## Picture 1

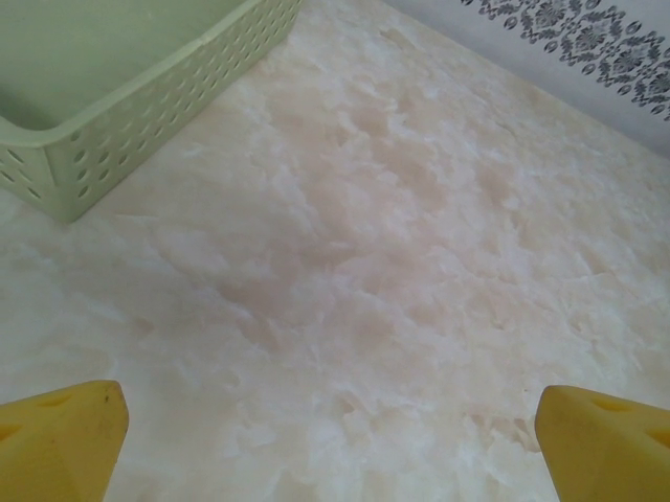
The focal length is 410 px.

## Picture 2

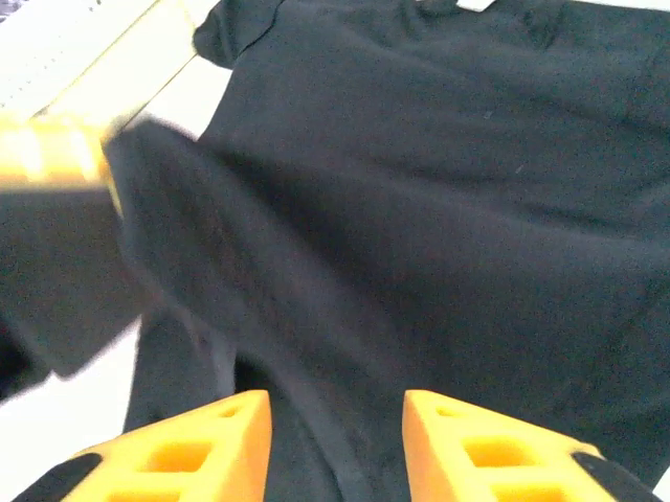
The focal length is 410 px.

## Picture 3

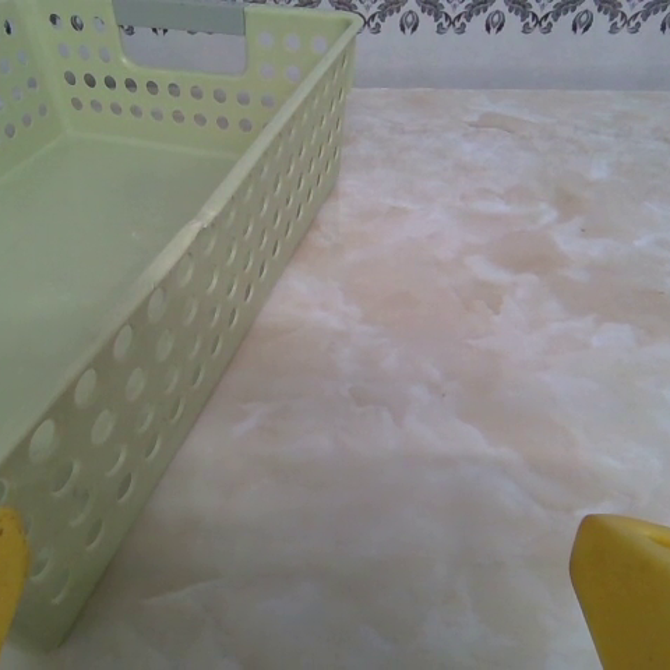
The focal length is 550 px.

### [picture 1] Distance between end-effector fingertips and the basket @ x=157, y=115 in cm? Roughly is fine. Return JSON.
{"estimate_cm": 20}

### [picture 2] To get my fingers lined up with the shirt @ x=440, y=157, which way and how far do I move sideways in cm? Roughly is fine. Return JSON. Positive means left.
{"left_cm": -9}

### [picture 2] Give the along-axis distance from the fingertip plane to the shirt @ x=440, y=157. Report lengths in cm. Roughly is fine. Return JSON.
{"estimate_cm": 29}

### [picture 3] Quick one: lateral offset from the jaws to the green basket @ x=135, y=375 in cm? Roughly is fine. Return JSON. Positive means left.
{"left_cm": 4}

